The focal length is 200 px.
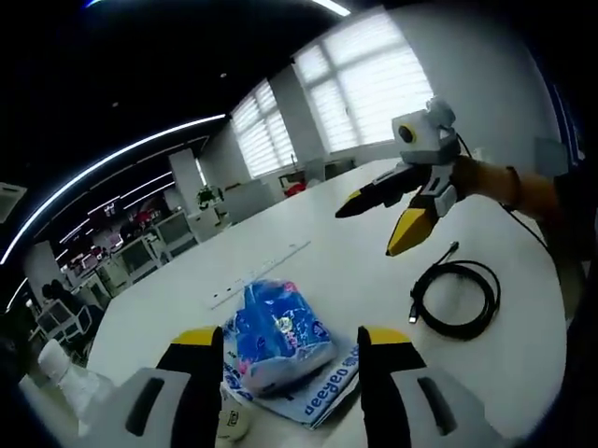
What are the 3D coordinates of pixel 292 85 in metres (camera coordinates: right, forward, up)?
(-0.021, 2.469, 2.417)

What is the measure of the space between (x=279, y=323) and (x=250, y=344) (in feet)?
0.13

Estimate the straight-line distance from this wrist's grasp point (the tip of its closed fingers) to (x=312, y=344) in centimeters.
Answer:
6.4

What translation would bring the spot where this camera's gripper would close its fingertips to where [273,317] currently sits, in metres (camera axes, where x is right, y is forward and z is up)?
(-0.020, 0.079, -0.037)

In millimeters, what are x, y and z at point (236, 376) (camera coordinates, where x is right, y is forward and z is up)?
(-69, 187, -167)

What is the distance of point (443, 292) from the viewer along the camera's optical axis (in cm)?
20.5

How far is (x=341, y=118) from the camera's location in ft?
7.44

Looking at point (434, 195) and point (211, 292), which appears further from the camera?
point (211, 292)

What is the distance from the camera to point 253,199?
91.74 inches

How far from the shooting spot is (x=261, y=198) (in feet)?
7.83

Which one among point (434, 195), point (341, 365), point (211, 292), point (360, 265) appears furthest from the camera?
point (211, 292)

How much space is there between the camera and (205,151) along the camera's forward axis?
600.4 centimetres

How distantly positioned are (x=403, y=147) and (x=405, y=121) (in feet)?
0.13

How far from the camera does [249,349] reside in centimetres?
17.1

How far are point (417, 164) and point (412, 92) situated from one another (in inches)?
85.46

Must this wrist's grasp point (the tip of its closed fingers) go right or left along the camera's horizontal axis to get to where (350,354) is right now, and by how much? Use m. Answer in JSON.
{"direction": "right", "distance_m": 0.060}

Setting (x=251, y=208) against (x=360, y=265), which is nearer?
(x=360, y=265)

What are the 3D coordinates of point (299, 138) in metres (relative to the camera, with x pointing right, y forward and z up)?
(0.086, 2.996, 1.636)

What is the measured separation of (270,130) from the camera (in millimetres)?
3478

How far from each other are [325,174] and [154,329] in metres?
2.27

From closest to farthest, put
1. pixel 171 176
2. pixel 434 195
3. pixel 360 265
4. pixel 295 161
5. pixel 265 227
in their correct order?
pixel 434 195, pixel 360 265, pixel 265 227, pixel 295 161, pixel 171 176

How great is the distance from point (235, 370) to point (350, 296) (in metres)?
0.19

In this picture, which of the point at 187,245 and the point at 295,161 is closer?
the point at 187,245

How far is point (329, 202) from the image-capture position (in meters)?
0.81

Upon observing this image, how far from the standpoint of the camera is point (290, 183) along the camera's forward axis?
305.1cm

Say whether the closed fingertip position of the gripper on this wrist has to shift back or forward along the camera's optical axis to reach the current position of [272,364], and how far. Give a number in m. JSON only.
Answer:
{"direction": "forward", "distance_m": 0.020}

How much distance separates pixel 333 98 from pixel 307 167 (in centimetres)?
108.0
